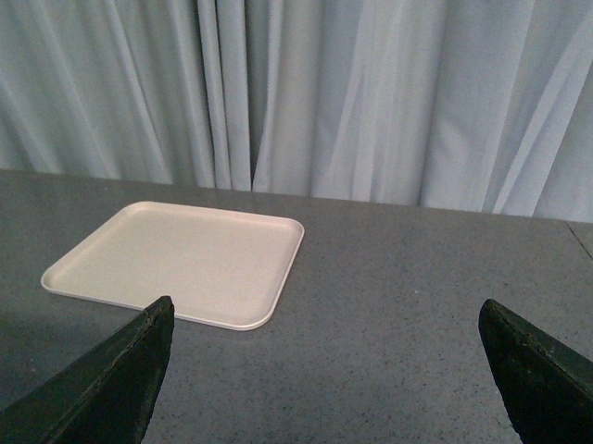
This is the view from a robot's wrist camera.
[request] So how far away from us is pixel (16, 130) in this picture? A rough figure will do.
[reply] 74 cm, roughly.
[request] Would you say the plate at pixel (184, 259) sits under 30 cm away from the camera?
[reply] No
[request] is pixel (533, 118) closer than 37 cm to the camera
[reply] No
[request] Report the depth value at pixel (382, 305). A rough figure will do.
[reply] 44 cm or so.
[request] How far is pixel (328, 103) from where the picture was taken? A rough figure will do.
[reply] Estimated at 57 cm.
